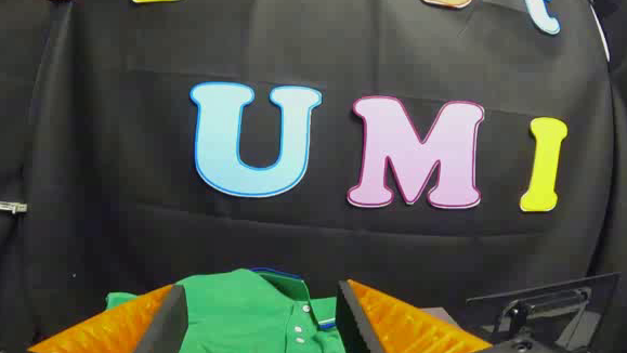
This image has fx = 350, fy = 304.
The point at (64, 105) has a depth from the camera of 82.6 cm.
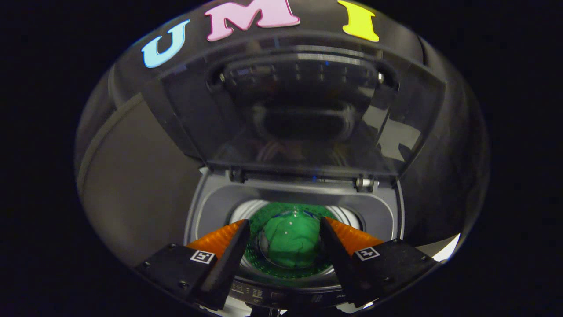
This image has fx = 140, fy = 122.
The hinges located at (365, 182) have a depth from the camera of 20.2 cm.
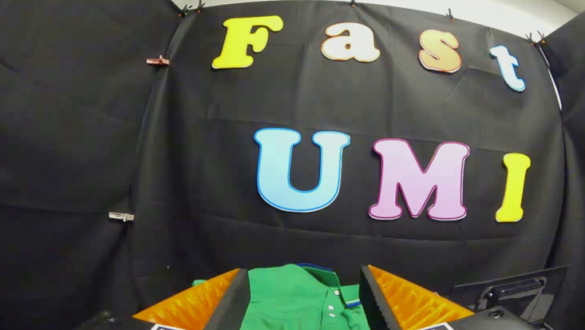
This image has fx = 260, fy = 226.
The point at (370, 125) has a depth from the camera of 88.0 cm.
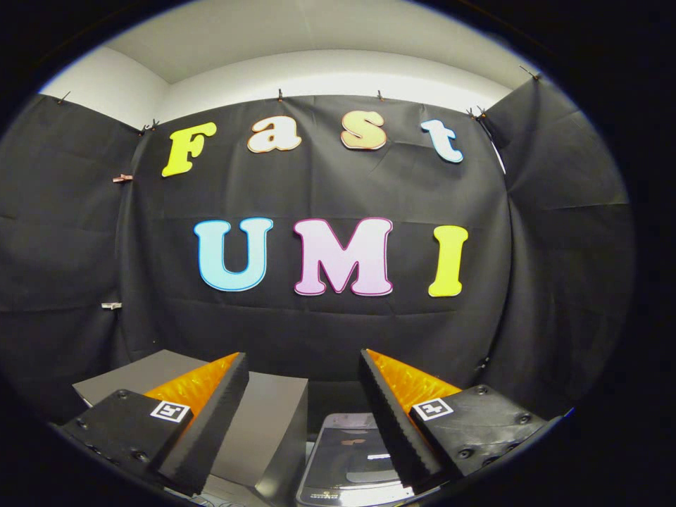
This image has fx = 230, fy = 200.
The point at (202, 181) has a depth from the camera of 72.2 cm.
